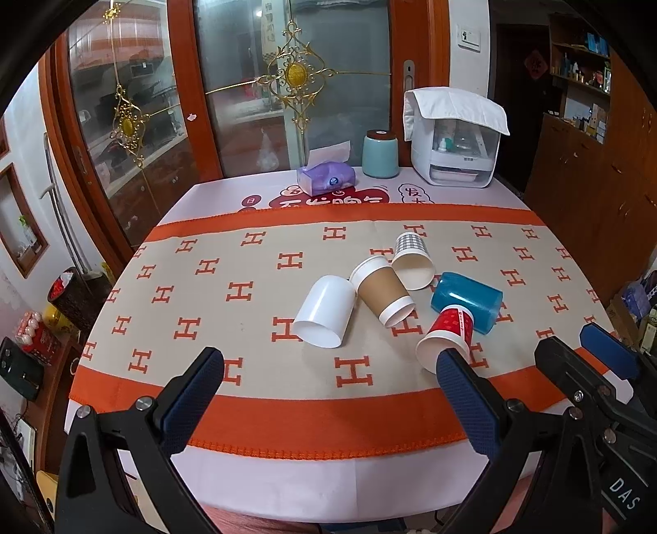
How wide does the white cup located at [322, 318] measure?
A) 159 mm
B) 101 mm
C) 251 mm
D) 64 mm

D)

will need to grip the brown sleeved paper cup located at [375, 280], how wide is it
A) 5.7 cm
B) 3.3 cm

A)

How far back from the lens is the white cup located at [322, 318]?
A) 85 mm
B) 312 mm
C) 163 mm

B)

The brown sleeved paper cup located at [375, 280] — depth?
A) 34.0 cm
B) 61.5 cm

A)

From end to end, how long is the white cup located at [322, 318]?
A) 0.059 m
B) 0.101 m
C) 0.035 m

B)

